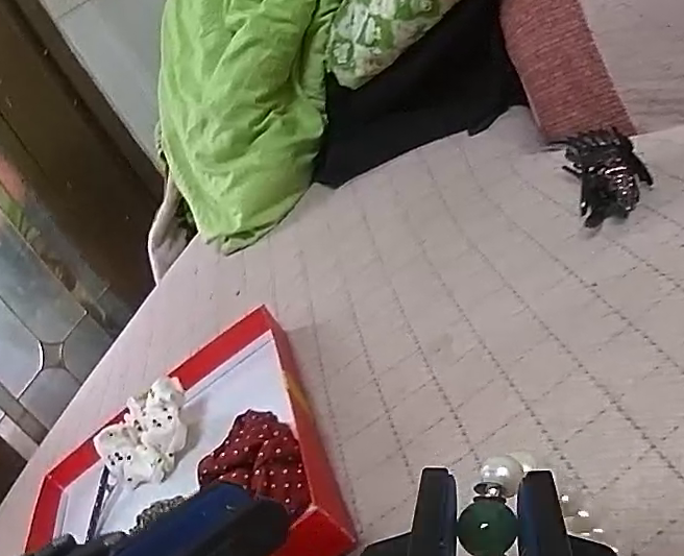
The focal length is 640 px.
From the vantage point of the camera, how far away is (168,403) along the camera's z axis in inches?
17.51

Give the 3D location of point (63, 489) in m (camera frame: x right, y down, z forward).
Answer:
(-0.263, 0.183, 0.523)

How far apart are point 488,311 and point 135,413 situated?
27.8 cm

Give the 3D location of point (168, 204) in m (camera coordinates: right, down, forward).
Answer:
(-0.255, -0.106, 0.906)

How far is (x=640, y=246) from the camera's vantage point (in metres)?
0.344

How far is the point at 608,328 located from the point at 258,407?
0.248 meters

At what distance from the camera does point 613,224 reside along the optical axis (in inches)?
14.91

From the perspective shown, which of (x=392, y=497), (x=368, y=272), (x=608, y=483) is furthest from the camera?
(x=368, y=272)

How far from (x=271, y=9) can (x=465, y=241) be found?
1.175ft

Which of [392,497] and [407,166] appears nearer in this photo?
[392,497]

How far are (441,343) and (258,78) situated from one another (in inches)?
16.09

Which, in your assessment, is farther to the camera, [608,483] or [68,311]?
[68,311]

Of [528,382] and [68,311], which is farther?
[68,311]

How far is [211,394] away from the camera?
499mm

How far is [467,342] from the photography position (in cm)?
37.2

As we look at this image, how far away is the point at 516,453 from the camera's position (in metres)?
0.280

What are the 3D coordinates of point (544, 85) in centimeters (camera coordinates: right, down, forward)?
(17.5, -17.5, 53.3)

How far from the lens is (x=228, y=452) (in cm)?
33.7

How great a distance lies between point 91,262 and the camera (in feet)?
3.796

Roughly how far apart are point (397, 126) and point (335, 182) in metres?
0.089

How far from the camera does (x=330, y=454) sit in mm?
362

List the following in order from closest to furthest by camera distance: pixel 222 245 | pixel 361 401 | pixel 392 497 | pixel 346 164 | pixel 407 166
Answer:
pixel 392 497, pixel 361 401, pixel 407 166, pixel 346 164, pixel 222 245

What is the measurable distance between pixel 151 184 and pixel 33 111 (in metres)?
0.292
